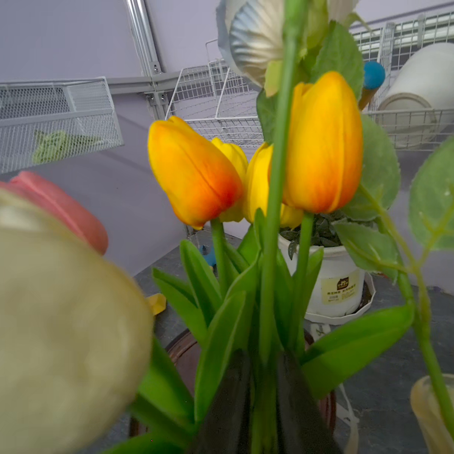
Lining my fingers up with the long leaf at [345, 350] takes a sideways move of 3.4 cm right.
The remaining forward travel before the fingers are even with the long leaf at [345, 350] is 0.8 cm.
